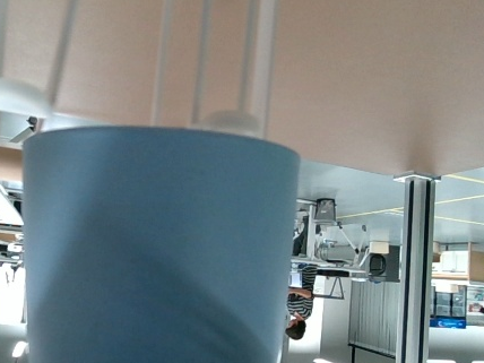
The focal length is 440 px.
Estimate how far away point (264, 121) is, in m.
0.55
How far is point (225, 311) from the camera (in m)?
0.10
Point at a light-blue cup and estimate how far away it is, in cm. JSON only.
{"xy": [160, 226], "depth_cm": 8.9}
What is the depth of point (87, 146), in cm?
8.8
